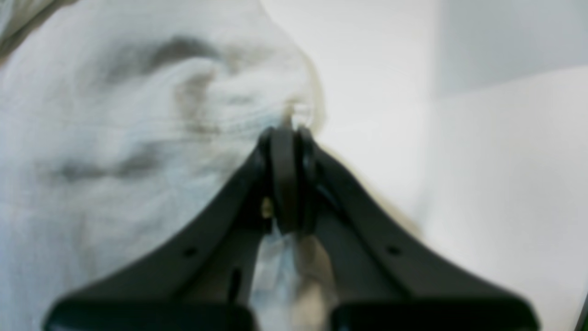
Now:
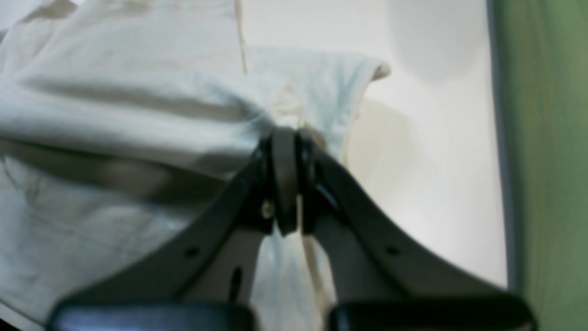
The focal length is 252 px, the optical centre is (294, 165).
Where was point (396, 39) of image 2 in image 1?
out of view
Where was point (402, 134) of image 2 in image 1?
out of view
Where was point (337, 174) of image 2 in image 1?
on the gripper
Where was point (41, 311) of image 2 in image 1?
out of view
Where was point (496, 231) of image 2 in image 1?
out of view
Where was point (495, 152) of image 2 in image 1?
out of view
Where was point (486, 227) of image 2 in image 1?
out of view
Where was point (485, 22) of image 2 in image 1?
out of view
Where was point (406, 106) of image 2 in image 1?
out of view
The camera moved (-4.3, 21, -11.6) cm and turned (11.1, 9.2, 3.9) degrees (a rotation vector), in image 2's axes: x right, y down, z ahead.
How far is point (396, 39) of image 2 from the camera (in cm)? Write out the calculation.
In image 1: out of view, so can't triangulate
Depth ~ 21.7 cm
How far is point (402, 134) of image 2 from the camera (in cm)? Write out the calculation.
In image 1: out of view, so can't triangulate
Depth ~ 19.2 cm
